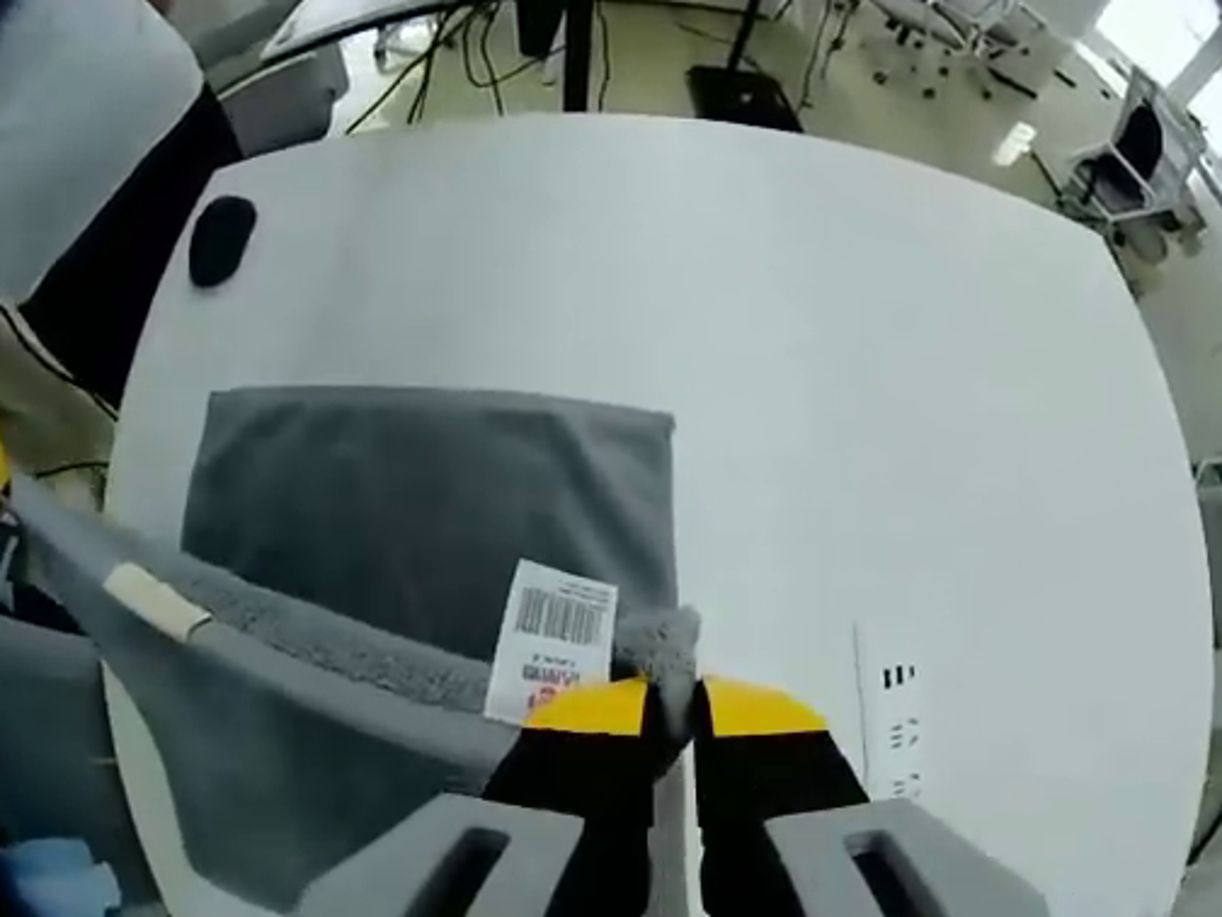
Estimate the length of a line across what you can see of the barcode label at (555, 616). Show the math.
Physical size ≈ 2.2 cm
Endpoints: (518, 608), (597, 625)
Apparent size = √((597 − 518)² + (625 − 608)²) = 81 px
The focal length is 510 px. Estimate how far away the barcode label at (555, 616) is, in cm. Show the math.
Distance from the camera = focal length × physical size / apparent size = 510 × 2.2 / 81 = 13.9 cm
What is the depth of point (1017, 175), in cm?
175.8
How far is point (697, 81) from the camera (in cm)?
140.0
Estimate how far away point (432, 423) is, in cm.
28.5
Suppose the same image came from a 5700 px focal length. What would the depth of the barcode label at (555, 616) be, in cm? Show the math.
Distance from the camera = focal length × physical size / apparent size = 5700 × 2.2 / 81 = 154.8 cm
